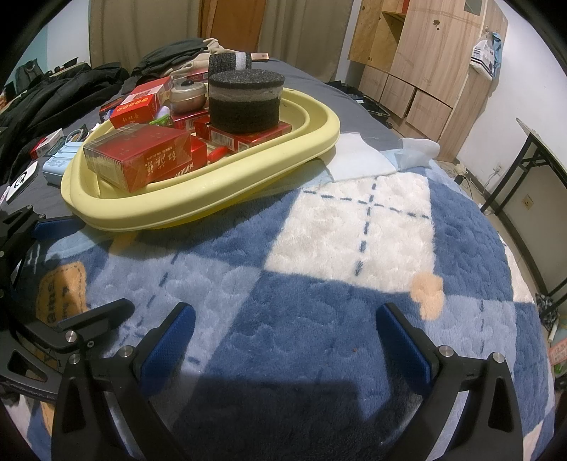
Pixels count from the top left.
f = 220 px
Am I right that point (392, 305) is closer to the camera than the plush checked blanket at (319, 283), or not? Yes
